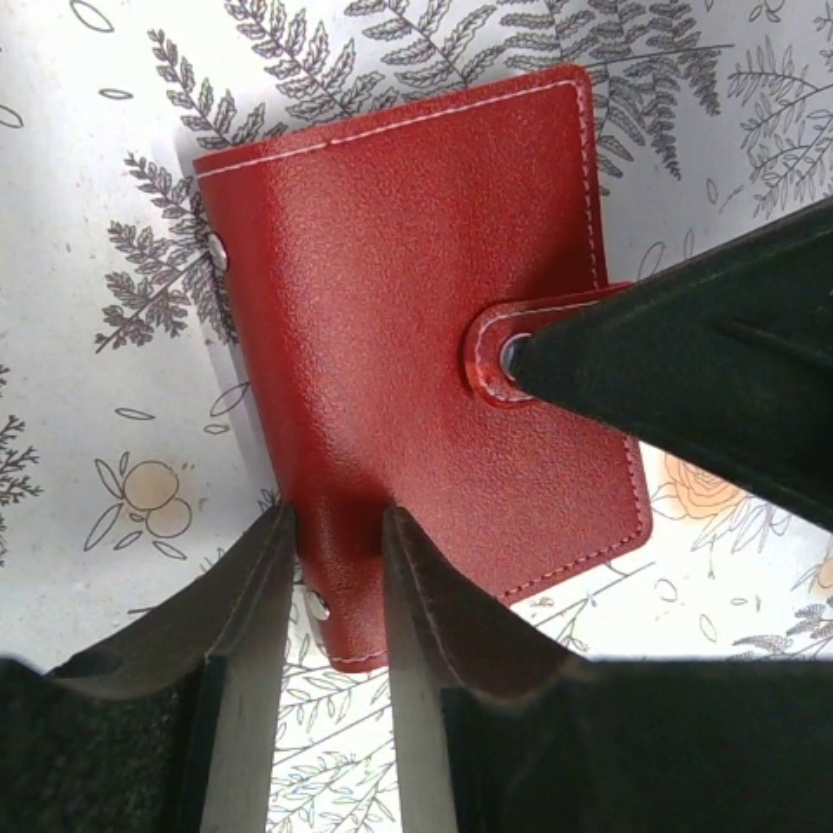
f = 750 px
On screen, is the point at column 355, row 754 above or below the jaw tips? below
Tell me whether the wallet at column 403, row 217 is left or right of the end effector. right
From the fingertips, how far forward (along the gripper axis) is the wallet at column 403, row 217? 33 mm
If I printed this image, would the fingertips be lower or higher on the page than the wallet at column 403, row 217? lower
